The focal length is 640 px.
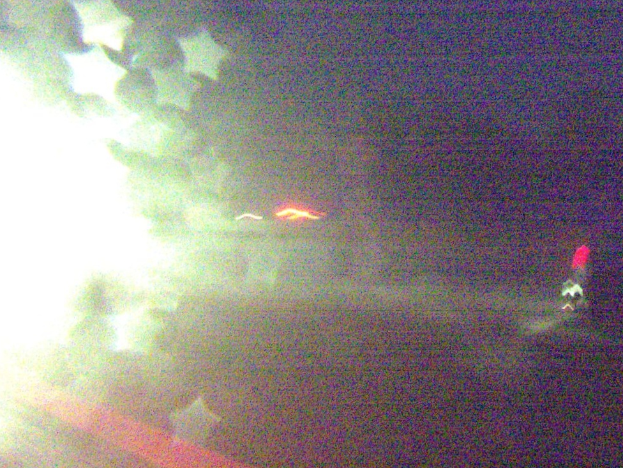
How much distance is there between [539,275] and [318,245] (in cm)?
1393

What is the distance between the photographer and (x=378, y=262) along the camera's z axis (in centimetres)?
1523

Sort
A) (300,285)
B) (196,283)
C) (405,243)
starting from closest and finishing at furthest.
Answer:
(300,285) < (196,283) < (405,243)

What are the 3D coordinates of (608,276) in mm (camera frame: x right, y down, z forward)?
(3063, 439, 6299)

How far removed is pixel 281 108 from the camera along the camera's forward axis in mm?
2027

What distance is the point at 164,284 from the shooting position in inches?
481

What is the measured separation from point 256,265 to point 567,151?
3800cm

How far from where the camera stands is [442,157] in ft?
236

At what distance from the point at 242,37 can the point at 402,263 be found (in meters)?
13.1

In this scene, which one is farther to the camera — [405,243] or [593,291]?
[405,243]

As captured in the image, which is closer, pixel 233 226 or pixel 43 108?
pixel 43 108

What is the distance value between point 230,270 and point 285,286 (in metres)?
3.55

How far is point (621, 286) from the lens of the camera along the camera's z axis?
621 centimetres

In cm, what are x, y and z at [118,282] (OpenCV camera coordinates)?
(-358, 87, 1257)

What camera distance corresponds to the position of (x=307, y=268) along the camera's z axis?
46.1ft

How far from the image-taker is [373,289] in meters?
10.5

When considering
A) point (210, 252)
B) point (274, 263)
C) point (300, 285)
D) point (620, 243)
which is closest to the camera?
point (620, 243)

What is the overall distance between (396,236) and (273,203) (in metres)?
16.4

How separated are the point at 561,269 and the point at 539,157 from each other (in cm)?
4468

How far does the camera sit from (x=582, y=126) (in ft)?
189

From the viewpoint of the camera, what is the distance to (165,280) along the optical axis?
12.8 metres

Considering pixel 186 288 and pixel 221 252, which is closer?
pixel 186 288

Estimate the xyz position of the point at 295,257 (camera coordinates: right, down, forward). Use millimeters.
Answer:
(-404, 605, 16851)
